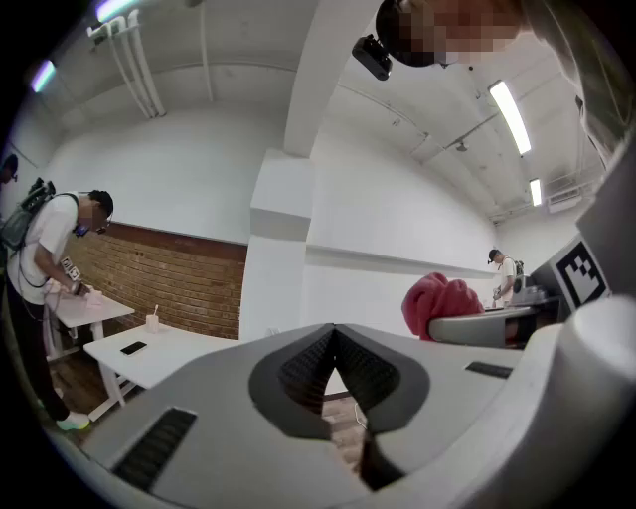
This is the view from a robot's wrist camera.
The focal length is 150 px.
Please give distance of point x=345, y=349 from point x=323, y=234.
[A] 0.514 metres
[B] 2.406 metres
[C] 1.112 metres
C

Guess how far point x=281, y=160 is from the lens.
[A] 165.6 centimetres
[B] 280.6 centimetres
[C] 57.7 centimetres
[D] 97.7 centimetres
D

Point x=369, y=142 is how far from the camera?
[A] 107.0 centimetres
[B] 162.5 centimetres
B

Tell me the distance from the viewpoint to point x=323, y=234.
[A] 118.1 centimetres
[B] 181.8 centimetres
A

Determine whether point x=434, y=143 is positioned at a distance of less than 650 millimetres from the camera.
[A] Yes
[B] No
B

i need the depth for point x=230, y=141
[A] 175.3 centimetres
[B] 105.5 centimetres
B

